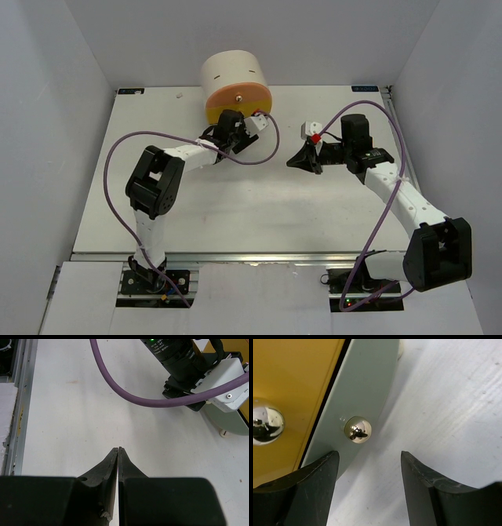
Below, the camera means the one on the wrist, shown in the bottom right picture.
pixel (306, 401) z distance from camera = 110 mm
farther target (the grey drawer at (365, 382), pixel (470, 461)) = pixel (470, 461)
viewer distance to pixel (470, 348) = 153 mm
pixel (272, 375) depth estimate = 93 mm
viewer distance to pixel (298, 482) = 80 mm
